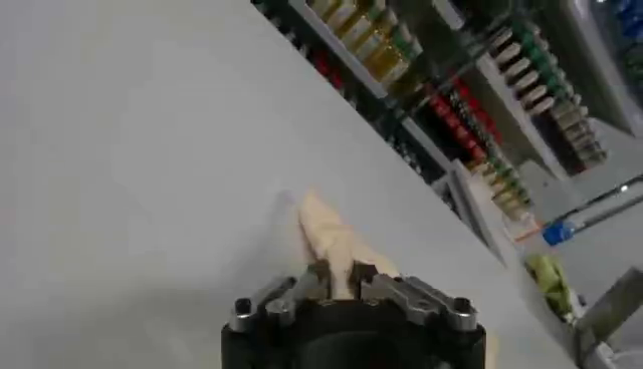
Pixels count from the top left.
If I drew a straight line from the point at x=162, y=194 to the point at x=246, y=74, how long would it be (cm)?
about 20.4 centimeters
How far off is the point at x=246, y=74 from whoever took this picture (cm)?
about 34.7 centimeters
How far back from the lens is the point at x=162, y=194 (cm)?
about 18.4 centimeters
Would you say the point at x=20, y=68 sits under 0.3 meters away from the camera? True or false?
true
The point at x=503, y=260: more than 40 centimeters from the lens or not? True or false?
true
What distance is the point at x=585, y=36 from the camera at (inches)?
about 49.4 inches
